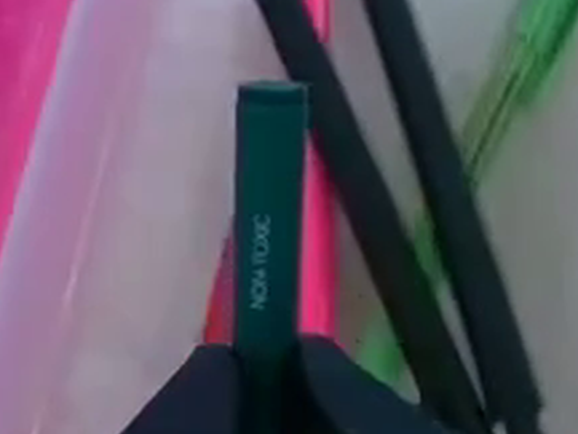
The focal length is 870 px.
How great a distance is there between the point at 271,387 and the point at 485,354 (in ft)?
0.261

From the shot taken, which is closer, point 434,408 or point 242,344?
point 242,344

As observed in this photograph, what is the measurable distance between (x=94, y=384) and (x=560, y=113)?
0.120 m

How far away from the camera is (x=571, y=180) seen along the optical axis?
0.200 m

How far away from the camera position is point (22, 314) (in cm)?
17.5

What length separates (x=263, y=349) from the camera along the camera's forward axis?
0.314 feet

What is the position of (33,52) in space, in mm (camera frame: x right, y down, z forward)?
(-59, -38, 196)

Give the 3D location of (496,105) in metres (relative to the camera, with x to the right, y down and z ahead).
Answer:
(0.045, -0.024, 0.198)

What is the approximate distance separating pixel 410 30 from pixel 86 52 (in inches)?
2.80

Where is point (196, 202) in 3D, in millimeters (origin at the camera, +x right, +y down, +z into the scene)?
(-21, -3, 189)

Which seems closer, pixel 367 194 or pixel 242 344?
pixel 242 344

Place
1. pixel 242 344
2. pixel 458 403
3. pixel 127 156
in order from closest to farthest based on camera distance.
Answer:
pixel 242 344, pixel 458 403, pixel 127 156

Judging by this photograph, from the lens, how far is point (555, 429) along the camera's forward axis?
0.603 feet

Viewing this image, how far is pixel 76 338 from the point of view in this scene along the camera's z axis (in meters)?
0.176

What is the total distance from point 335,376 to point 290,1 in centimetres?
11.4

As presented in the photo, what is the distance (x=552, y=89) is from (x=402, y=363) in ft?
0.251

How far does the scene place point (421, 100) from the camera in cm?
18.5

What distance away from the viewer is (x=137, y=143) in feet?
0.624

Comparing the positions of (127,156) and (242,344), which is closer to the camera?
(242,344)

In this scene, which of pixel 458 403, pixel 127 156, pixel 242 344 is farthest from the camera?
pixel 127 156

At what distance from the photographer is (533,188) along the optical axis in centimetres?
19.9

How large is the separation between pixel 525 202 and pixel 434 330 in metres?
0.046

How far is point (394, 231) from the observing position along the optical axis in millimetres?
174
